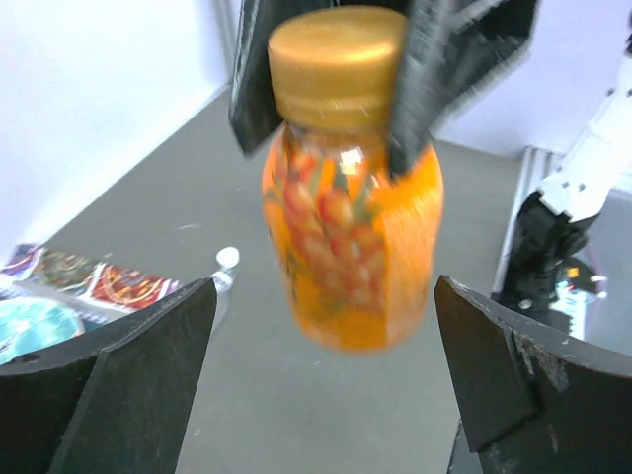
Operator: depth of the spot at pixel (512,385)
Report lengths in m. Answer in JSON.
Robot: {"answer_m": 0.090}
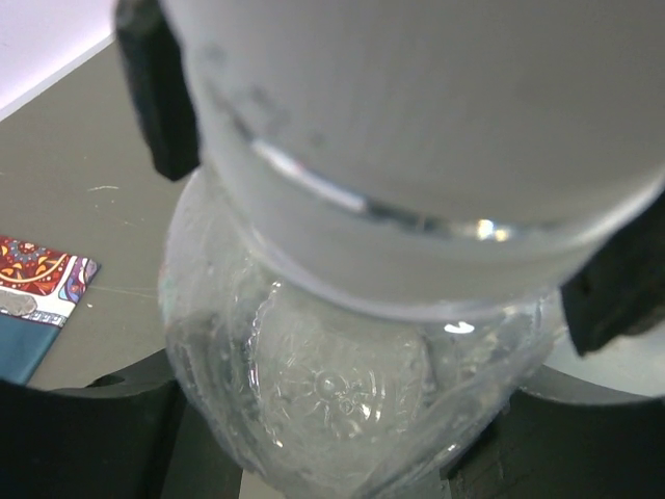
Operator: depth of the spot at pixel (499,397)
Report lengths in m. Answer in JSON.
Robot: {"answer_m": 0.058}
